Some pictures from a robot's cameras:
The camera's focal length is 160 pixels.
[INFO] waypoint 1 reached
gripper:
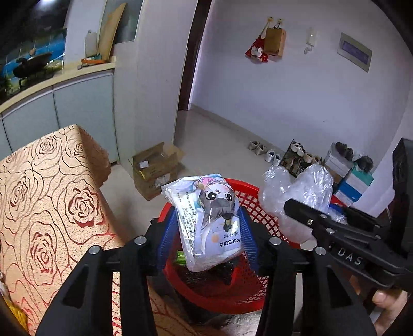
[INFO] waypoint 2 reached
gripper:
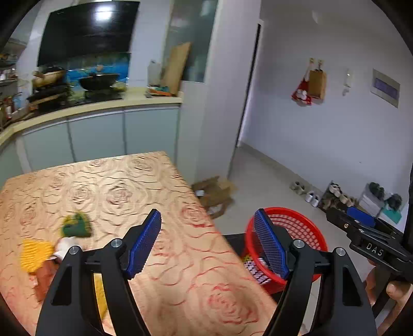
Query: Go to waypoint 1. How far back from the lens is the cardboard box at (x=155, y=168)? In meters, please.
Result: 0.91
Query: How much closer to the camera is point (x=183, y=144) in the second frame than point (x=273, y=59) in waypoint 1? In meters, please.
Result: 0.19
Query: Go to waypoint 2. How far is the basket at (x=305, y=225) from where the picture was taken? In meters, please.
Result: 0.33
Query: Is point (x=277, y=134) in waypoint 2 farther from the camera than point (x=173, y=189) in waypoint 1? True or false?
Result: true
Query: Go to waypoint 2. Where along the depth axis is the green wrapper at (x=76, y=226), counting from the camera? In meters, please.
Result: 0.19
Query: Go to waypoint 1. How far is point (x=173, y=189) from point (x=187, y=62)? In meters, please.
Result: 2.16
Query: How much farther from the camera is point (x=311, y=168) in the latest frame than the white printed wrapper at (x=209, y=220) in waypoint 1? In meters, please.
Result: 1.56
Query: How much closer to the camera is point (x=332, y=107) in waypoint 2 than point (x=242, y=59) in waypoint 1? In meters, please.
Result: 0.26
